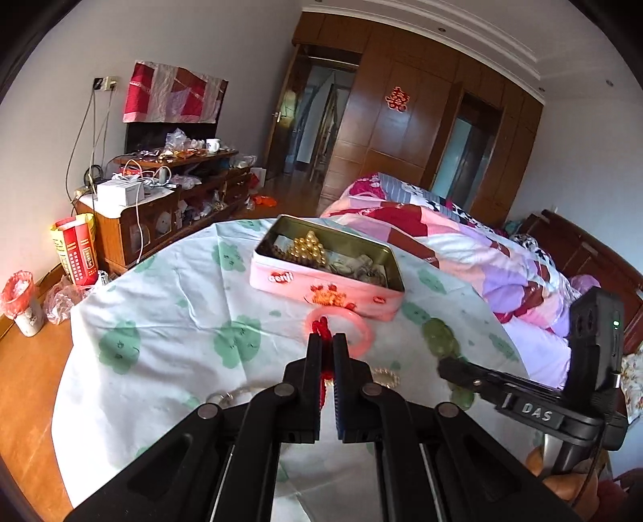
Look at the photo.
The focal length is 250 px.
Estimate the distance between the camera and the spot at pixel x=312, y=377. Measure in mm.
86
At which pixel can you see a cluttered wooden cabinet, and how far away, in mm?
x=160, y=209, 1036 mm
Based on this photo, what's the distance between the spot at pixel x=520, y=170 and the spot at pixel x=266, y=162 in mm?
3573
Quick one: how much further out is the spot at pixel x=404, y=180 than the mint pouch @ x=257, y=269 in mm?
Not visible.
Find a patchwork quilt. Give the pixel, then the depth in mm.
x=461, y=240, 816 mm
